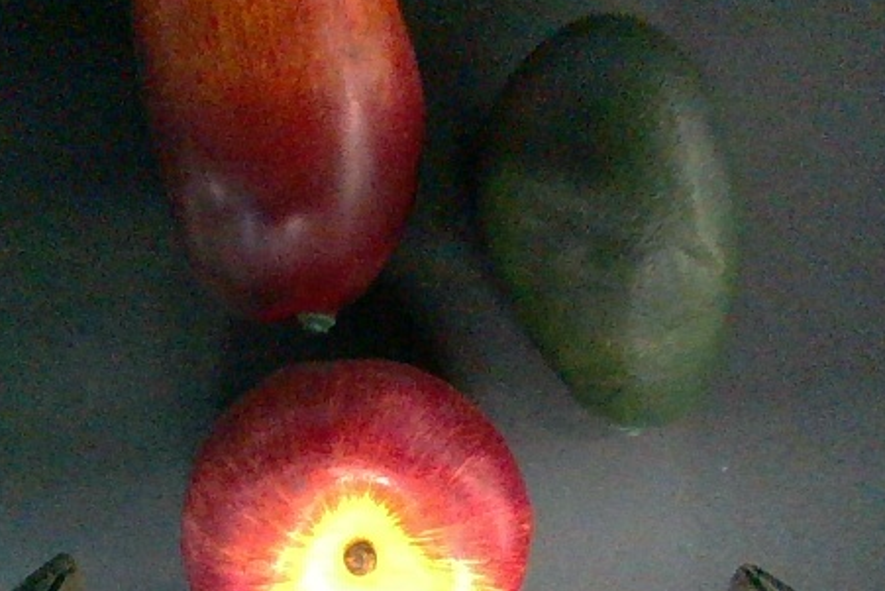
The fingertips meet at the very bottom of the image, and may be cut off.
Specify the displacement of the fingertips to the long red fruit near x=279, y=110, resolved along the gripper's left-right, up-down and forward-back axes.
20 millimetres to the left, 44 millimetres up and 92 millimetres forward, gripper frame.

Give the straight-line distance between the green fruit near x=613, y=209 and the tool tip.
Around 103 millimetres to the green fruit near x=613, y=209.

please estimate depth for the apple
It's 151 millimetres away.

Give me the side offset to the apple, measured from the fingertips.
Estimate: 4 millimetres to the left.

